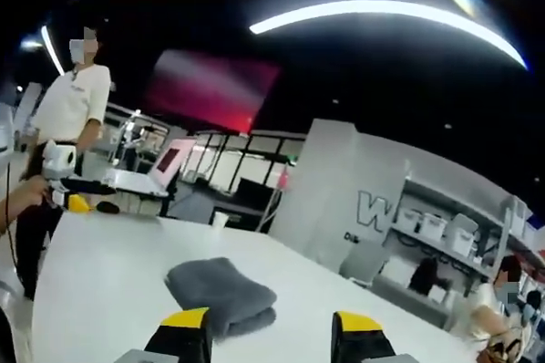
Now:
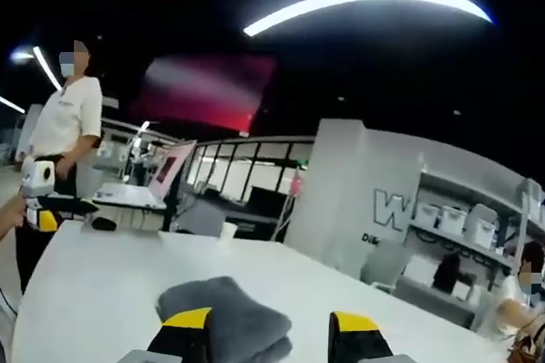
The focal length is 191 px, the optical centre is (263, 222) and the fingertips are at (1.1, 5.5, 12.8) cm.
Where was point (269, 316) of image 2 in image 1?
[259, 290]
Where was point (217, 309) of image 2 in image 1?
[218, 282]
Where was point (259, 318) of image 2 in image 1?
[251, 290]
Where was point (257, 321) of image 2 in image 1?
[250, 292]
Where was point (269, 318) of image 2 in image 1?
[259, 291]
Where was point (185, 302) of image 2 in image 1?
[191, 276]
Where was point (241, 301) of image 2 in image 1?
[236, 277]
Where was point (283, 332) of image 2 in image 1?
[270, 303]
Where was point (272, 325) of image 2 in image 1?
[261, 297]
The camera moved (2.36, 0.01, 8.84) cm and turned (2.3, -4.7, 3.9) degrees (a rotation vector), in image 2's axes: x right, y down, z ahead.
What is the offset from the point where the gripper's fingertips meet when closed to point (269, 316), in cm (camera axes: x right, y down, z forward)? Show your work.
Same point in image 1: (259, 290)
Lens distortion: too large to triangulate
Estimated depth ≈ 30.9 cm
Right of the camera ≈ 1.0 cm
Down from the camera ≈ 16.7 cm
From the fingertips = (right, down, depth) - fingertips = (1.0, 16.7, 30.9) - (1.1, 5.5, 12.8) = (-0.1, 11.2, 18.1) cm
Would the fingertips close on that exact spot? no
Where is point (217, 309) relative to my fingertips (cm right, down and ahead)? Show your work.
Same point in image 1: (218, 282)
Lens distortion: too large to triangulate
Estimated depth ≈ 29.4 cm
Right of the camera ≈ -7.9 cm
Down from the camera ≈ 14.8 cm
From the fingertips = (right, down, depth) - fingertips = (-7.9, 14.8, 29.4) - (1.1, 5.5, 12.8) = (-9.0, 9.3, 16.6) cm
Would the fingertips close on that exact spot? no
